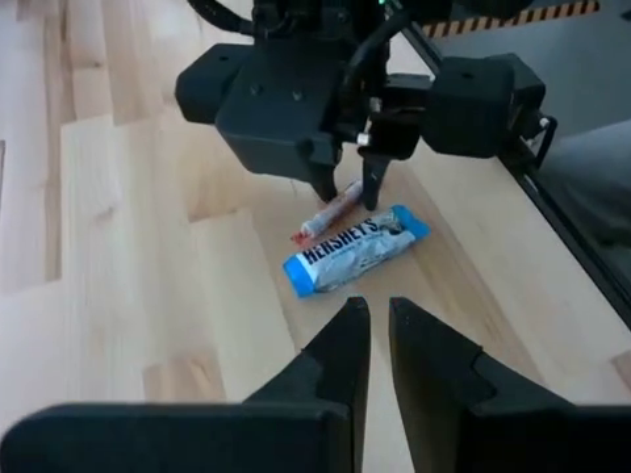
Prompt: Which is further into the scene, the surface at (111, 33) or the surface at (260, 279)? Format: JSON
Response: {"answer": "surface at (111, 33)"}

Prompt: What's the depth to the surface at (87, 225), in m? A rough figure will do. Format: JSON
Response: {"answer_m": 0.31}

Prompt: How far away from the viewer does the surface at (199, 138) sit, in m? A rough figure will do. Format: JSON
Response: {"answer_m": 0.35}

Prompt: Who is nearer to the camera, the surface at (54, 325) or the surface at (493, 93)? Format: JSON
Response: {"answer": "surface at (493, 93)"}

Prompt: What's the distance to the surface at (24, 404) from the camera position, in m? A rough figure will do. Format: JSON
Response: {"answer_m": 0.24}

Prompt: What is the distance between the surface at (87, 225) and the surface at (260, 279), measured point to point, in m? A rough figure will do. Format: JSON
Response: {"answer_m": 0.14}

